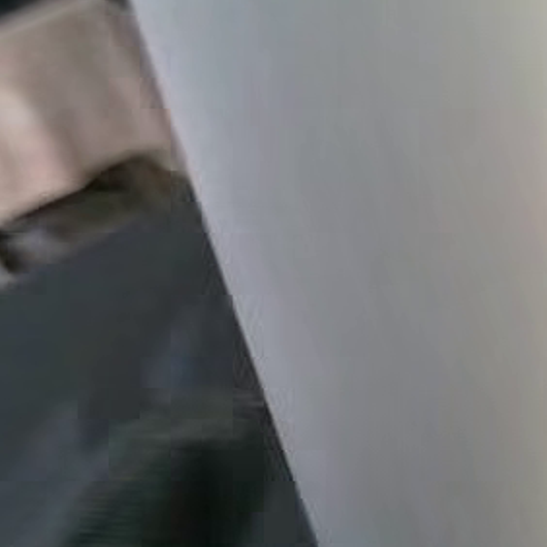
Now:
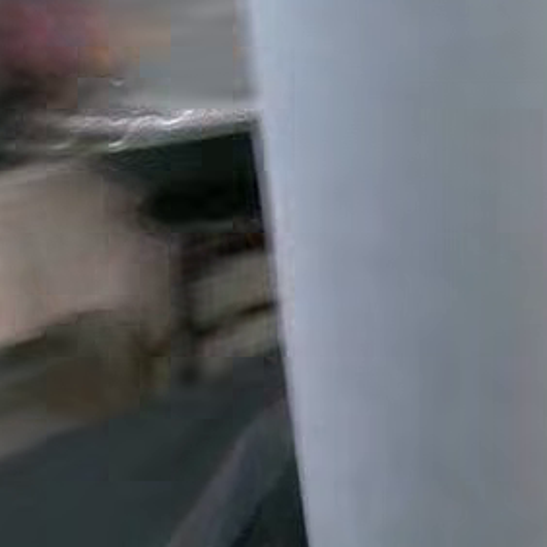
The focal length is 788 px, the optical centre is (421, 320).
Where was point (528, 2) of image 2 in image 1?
out of view
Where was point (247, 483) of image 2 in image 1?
on the gripper
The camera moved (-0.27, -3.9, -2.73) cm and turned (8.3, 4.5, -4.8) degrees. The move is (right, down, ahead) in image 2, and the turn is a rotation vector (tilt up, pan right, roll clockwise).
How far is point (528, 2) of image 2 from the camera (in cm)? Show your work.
In image 1: out of view, so can't triangulate
Depth by eye ≈ 4.6 cm
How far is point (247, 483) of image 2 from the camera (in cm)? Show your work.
In image 1: it moves with the camera, so can't triangulate
Depth by eye ≈ 6.7 cm
